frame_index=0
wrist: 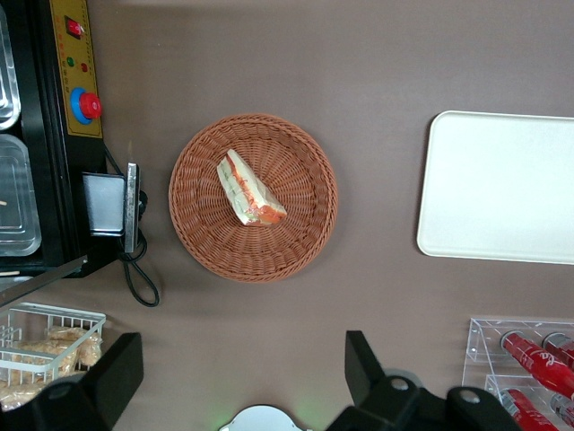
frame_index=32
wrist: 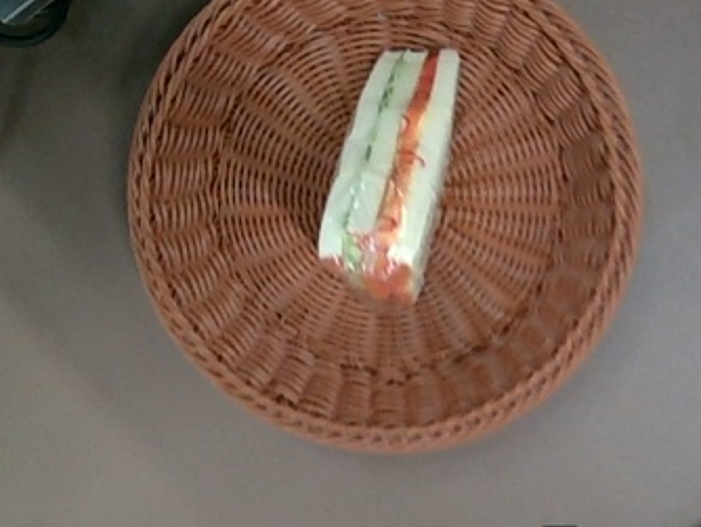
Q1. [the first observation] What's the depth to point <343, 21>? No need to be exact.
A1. Roughly 599 millimetres

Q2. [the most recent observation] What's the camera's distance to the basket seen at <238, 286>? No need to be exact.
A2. Roughly 526 millimetres

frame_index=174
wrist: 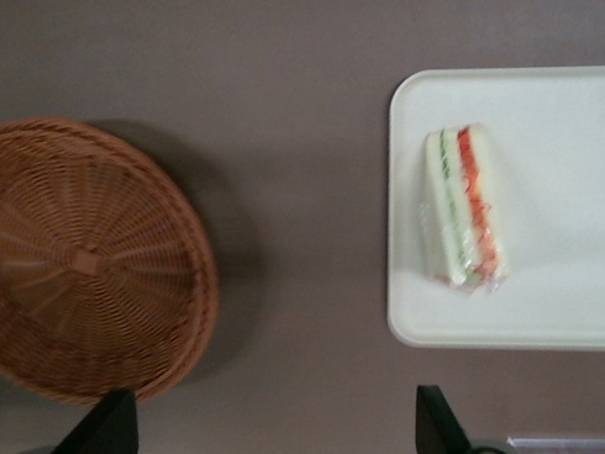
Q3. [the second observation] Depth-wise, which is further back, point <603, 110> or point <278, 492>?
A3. Point <278, 492>

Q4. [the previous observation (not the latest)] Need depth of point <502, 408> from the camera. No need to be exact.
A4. Roughly 474 millimetres

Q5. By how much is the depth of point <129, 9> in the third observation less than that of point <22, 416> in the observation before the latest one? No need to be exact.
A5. 136 millimetres

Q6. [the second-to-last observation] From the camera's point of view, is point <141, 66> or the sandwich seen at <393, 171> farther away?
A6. Point <141, 66>

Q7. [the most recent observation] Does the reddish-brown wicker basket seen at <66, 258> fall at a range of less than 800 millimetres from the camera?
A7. Yes

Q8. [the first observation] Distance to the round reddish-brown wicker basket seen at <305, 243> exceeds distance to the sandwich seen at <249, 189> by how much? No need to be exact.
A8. Roughly 91 millimetres

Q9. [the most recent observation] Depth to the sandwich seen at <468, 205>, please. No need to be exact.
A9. Roughly 386 millimetres

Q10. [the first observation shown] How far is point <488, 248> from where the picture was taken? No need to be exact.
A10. Roughly 660 millimetres

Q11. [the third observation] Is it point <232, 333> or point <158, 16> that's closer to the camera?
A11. Point <158, 16>

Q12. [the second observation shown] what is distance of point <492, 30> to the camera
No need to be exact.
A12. Roughly 463 millimetres

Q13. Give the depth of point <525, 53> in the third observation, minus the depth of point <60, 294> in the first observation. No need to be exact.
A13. -301 millimetres

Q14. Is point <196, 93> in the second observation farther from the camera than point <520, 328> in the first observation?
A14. No

